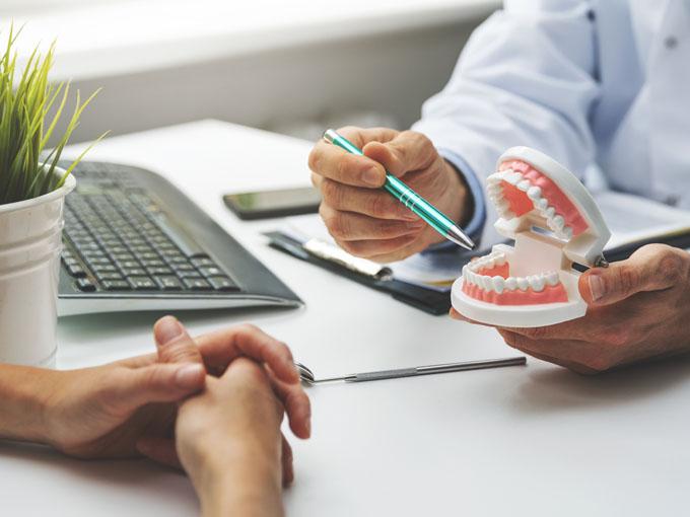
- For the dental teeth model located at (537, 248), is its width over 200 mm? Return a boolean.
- False
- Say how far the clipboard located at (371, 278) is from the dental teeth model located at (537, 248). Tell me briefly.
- It's about 250 mm.
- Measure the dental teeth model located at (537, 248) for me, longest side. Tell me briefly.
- About 108 mm, I think.
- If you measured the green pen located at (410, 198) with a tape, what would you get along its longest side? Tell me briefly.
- Around 136 mm, longest side.
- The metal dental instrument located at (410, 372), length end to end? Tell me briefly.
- Maybe 155 mm.
